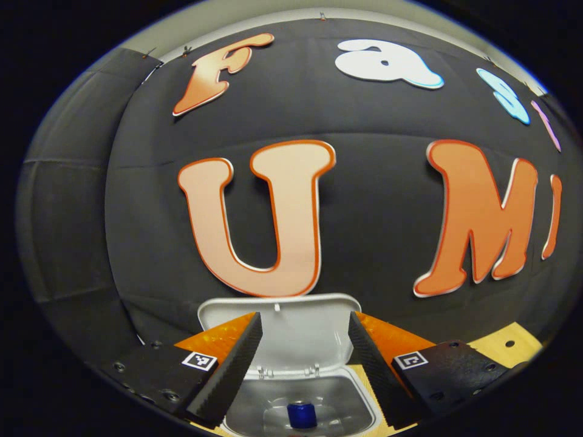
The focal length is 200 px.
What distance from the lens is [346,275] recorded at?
0.985 feet

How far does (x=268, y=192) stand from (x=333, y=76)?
0.893 feet

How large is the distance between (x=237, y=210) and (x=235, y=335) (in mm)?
259

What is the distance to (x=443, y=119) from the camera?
0.711ft

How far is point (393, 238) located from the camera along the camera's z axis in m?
0.27

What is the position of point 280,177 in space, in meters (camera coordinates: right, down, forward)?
(-0.018, -0.073, 0.299)

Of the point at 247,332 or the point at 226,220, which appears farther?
the point at 226,220

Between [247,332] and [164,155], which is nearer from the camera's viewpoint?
[247,332]

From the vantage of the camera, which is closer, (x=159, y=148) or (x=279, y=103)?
(x=279, y=103)

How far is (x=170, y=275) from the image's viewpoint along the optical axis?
39.8 cm

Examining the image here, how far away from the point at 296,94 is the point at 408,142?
210 mm

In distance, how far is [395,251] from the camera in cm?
27.5

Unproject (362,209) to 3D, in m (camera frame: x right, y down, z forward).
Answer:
(0.108, -0.017, 0.280)

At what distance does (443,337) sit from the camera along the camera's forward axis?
0.845 ft

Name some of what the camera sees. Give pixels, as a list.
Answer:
- bin (362, 405)
- lid (293, 331)
- can (300, 415)

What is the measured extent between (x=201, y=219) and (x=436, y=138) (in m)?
0.46

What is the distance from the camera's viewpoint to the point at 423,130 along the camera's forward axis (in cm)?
23.3

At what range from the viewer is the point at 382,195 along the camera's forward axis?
26.9 centimetres
